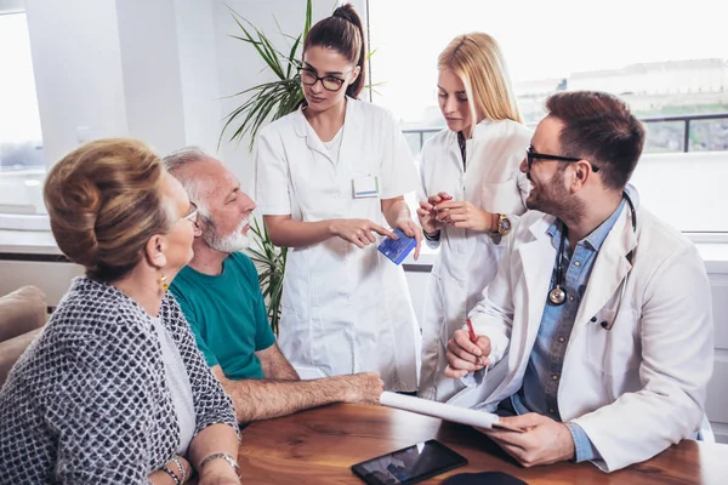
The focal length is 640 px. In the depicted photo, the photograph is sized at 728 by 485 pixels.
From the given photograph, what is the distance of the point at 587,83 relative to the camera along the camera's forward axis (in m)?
3.37

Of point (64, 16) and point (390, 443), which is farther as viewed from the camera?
point (64, 16)

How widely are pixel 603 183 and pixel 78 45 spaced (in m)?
3.55

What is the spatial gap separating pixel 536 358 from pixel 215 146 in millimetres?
2459

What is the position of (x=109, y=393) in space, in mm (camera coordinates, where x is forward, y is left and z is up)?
(1125, 449, -267)

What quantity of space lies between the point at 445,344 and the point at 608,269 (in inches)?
36.1

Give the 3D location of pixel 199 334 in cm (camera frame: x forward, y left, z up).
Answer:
(174, 45, -25)

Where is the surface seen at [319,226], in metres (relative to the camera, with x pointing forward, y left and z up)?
(2.27, 0.16, 0.06)

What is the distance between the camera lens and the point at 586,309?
1.59 metres

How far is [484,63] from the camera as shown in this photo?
2219 millimetres

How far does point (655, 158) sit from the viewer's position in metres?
3.51

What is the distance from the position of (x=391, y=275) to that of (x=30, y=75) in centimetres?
326

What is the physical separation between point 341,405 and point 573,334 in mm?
610

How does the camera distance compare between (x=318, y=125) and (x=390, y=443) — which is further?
(x=318, y=125)

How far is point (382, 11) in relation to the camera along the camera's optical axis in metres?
3.59

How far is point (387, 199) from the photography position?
2.55 meters

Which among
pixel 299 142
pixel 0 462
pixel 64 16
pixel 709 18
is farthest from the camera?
pixel 64 16

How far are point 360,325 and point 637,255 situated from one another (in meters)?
1.13

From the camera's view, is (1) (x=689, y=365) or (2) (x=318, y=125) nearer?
(1) (x=689, y=365)

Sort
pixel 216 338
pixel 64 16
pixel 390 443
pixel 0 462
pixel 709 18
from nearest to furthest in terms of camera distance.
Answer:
pixel 0 462, pixel 390 443, pixel 216 338, pixel 709 18, pixel 64 16

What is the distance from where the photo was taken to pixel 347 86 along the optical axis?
247 cm

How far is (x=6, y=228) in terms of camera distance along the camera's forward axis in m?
4.52

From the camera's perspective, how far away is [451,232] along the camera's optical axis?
2.38 m
